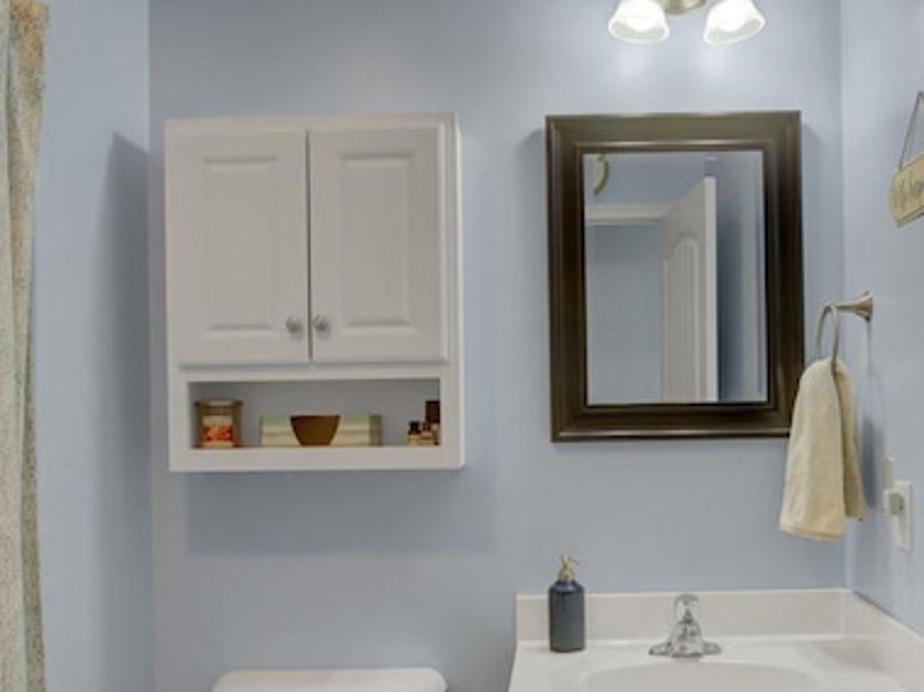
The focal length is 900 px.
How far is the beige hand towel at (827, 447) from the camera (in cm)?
179.0
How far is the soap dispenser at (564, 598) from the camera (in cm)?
194.9
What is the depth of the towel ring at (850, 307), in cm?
185.6
